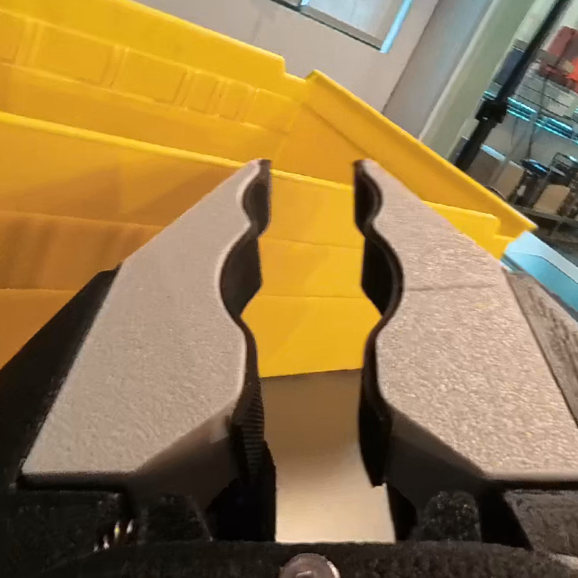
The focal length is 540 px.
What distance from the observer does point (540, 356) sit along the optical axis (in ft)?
0.260

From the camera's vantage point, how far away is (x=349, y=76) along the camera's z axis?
3331 millimetres

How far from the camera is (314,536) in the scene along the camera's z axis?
0.195m

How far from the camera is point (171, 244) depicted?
0.103 meters

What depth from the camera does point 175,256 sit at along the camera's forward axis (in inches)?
3.93

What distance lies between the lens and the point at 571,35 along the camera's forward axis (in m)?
3.522
